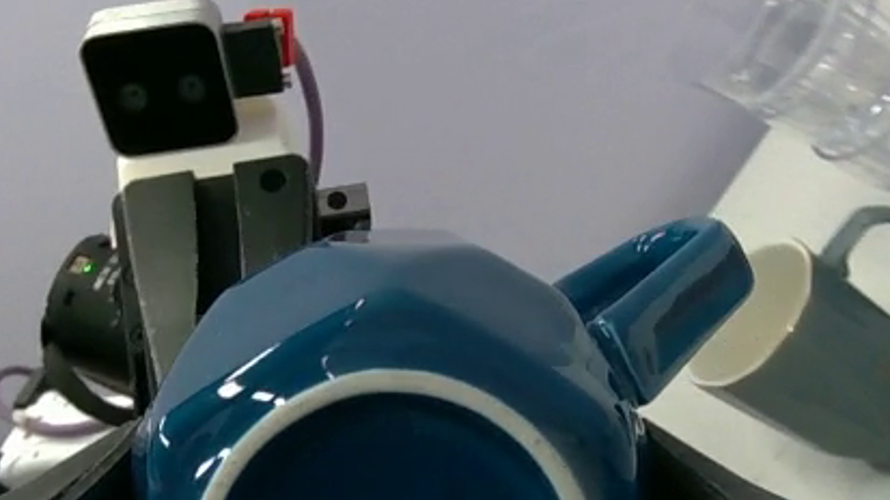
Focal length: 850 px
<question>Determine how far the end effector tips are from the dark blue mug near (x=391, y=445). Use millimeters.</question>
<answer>51mm</answer>
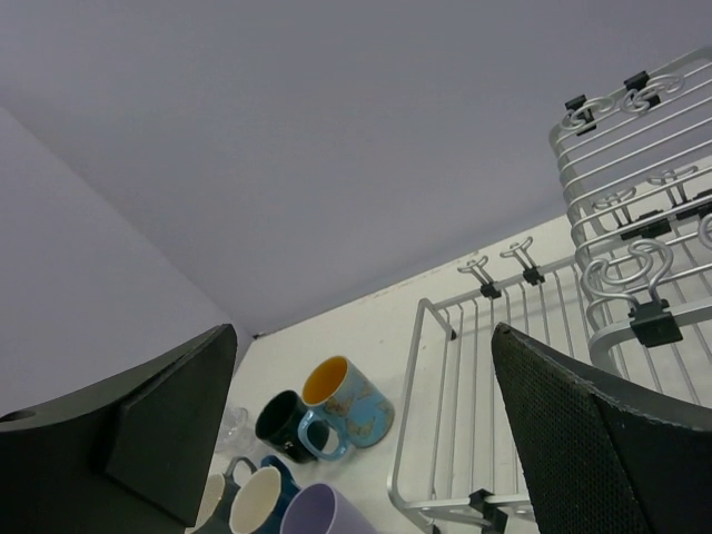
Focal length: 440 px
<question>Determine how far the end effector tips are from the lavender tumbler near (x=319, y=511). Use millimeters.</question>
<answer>436mm</answer>
